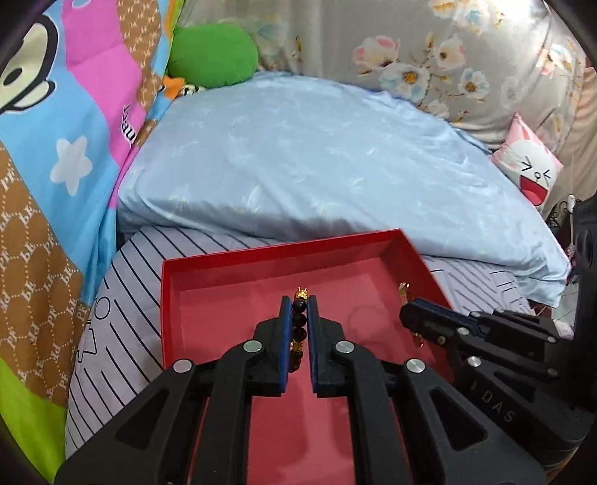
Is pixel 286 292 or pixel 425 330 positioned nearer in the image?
pixel 425 330

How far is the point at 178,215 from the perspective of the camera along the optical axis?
0.241 metres

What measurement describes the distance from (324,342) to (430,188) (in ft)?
1.233

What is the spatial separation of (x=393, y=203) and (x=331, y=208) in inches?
3.99

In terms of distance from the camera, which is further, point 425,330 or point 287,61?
point 287,61

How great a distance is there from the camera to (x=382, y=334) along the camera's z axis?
20.2 centimetres

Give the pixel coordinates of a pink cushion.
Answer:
(530,172)

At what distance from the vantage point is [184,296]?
19.1cm

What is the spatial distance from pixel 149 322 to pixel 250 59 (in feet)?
2.806

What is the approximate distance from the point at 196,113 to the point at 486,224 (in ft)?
2.055

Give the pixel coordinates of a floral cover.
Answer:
(429, 56)

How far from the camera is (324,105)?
0.549 m

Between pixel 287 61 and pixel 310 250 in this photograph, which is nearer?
pixel 310 250

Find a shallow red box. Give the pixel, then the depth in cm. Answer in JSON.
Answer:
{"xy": [286, 249], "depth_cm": 19.9}

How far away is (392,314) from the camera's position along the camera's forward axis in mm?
218

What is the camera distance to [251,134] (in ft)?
1.153

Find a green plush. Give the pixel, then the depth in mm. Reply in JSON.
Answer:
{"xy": [213, 56], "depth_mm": 508}

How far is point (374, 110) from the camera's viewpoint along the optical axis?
639 millimetres

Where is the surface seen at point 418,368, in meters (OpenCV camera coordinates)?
(0.040, 0.042, 0.062)

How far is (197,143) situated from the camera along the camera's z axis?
0.308m

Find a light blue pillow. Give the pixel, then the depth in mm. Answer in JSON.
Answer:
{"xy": [328, 157], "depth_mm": 341}

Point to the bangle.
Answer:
(405,289)

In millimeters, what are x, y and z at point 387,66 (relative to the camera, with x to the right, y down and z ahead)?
(361, -713, 670)
